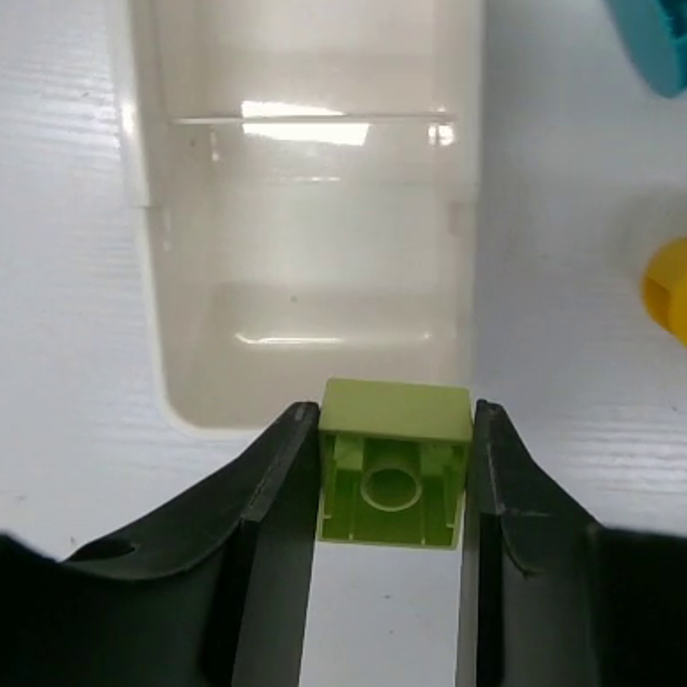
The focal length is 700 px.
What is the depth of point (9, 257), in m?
0.264
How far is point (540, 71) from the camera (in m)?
0.242
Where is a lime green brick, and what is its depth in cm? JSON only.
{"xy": [393, 436], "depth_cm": 13.3}
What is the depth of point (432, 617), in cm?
31.5
